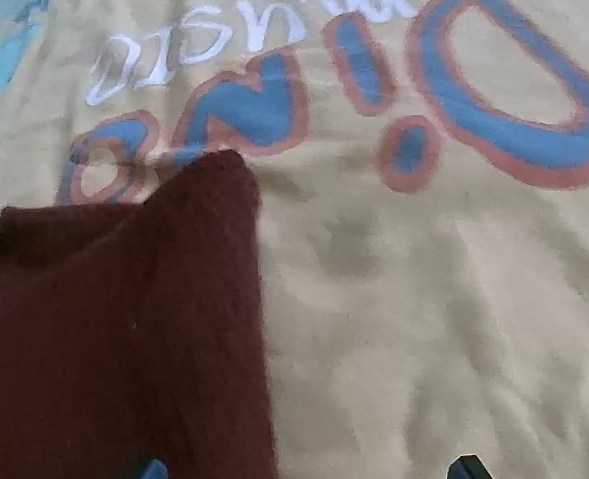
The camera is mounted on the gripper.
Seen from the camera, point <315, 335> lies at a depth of 18 centimeters.
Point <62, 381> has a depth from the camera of 17 centimeters.
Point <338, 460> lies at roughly 15 centimeters from the camera.
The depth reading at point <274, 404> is 16 centimeters.
